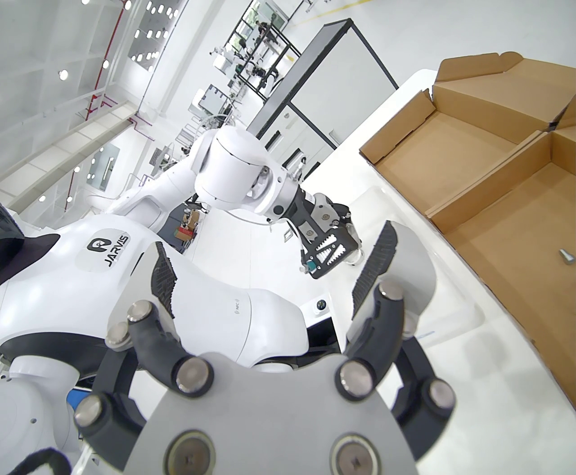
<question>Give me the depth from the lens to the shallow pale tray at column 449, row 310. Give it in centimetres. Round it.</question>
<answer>33</answer>
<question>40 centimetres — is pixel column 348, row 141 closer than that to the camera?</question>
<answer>no</answer>
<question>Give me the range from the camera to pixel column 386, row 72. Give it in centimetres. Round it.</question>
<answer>88</answer>
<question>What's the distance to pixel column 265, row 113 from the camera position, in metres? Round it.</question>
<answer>1.02</answer>
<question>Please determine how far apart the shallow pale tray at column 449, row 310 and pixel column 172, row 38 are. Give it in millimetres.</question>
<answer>6198</answer>
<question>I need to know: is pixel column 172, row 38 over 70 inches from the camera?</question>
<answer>yes</answer>
